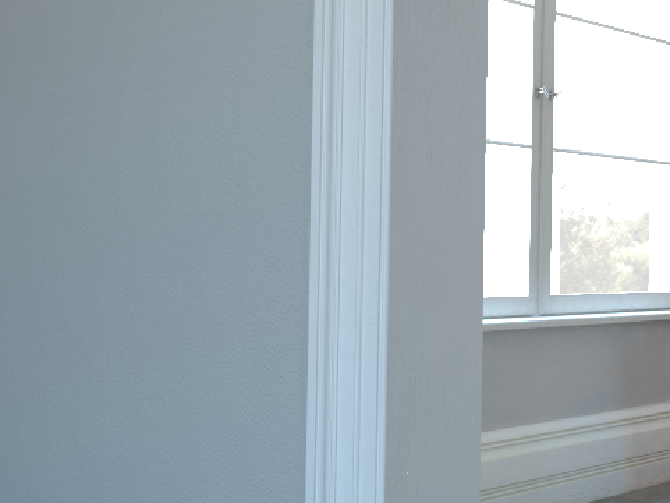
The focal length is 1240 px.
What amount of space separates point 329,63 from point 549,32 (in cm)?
333

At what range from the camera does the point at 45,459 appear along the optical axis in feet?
7.95

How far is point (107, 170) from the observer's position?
7.51 feet

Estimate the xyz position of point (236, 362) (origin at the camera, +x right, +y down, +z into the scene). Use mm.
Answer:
(-161, 183, 2034)

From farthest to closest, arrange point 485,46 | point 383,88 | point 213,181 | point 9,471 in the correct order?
point 9,471, point 213,181, point 485,46, point 383,88

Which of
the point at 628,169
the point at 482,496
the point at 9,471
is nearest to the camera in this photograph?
the point at 9,471

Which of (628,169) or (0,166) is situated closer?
(0,166)

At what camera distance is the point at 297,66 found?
1938mm

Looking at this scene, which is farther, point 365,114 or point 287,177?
point 287,177

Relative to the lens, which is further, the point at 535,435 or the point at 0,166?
the point at 535,435

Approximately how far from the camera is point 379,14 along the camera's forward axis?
1794mm

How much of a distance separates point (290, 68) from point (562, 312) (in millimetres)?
3367

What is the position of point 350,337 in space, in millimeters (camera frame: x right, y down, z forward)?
(23, 127, 1823)

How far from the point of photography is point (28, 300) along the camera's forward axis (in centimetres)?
247

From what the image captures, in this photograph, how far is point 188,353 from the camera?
2.12m

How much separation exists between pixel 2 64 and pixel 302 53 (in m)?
0.89

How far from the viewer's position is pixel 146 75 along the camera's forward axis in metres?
2.21

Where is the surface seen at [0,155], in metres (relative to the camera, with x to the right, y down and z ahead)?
(-0.68, -0.20, 2.55)

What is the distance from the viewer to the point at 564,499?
4.97 meters

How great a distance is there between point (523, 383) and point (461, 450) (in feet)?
9.77

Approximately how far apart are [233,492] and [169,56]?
756 mm

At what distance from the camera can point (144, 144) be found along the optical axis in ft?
7.26

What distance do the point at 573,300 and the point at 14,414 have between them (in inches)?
122
